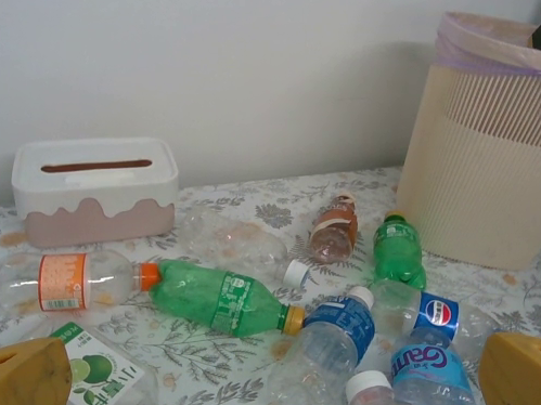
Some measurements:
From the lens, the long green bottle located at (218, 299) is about 428 mm away.
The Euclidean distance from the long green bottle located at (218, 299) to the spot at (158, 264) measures 83 mm.
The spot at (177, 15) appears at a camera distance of 582 mm.
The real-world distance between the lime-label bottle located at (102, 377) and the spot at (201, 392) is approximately 94 mm.
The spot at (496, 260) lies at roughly 616 mm from the camera.
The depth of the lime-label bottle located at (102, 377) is 350 mm.
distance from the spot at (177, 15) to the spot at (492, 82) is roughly 413 mm
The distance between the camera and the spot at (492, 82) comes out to 488 mm.
